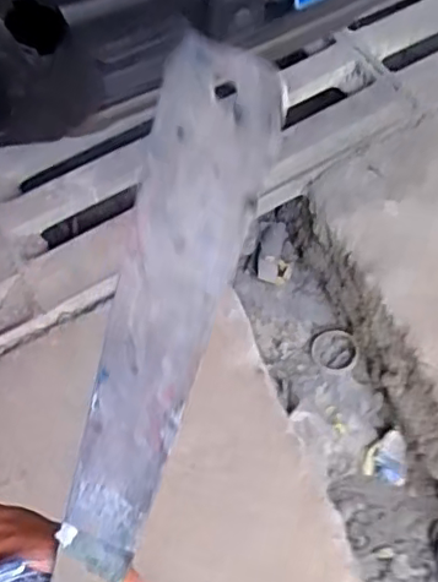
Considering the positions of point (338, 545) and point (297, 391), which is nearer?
point (338, 545)

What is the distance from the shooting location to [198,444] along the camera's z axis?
1.019 meters

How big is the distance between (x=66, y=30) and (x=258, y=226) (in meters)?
0.733

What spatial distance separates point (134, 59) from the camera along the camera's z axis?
2.572ft

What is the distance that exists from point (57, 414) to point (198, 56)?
0.954 meters

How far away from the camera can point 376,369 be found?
1.227 m

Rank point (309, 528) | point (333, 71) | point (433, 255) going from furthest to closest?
1. point (333, 71)
2. point (433, 255)
3. point (309, 528)

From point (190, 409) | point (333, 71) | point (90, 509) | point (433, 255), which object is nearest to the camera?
point (90, 509)

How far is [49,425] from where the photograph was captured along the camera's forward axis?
1041mm

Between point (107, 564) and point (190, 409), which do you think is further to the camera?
point (190, 409)

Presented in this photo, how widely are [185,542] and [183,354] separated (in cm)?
80.1

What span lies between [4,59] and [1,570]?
55.4 cm

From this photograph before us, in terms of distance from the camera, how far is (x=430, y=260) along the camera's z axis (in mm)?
1147

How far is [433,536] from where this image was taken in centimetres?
112.6

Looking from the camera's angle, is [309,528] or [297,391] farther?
[297,391]

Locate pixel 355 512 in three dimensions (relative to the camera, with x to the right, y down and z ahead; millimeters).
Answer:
(227, 370, 1155)

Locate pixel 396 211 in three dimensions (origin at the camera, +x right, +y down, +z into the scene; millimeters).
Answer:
(307, -138, 1194)

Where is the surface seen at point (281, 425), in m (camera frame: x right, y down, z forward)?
(0.094, 0.204, 1.045)

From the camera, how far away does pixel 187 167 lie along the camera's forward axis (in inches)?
6.73

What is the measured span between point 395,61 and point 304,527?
95.5 cm

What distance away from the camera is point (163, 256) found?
0.190m

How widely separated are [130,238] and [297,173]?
1.043 feet

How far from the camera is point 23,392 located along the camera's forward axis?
1059mm
